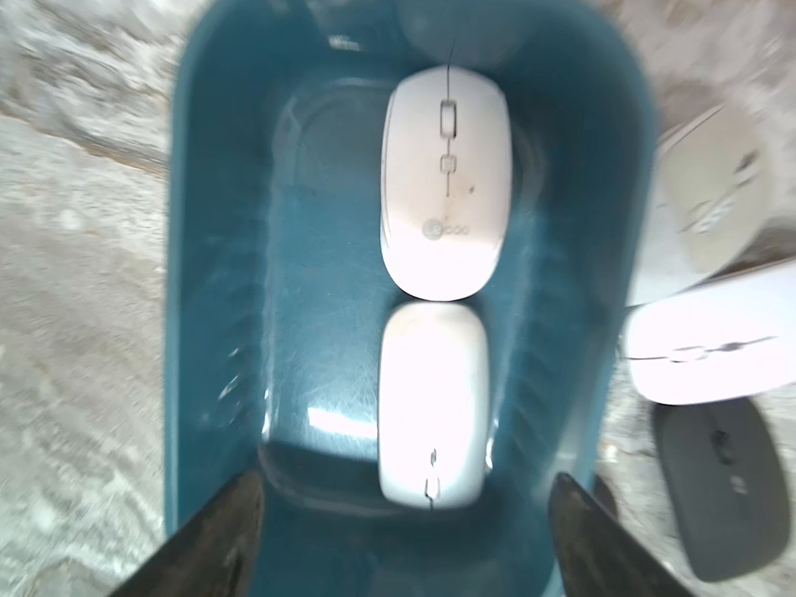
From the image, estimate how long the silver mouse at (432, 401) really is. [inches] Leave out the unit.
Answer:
4.1
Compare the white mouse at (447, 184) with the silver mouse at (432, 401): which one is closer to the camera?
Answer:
white mouse
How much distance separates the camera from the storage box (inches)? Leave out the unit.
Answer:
5.8
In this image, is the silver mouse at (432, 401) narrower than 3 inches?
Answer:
Yes.
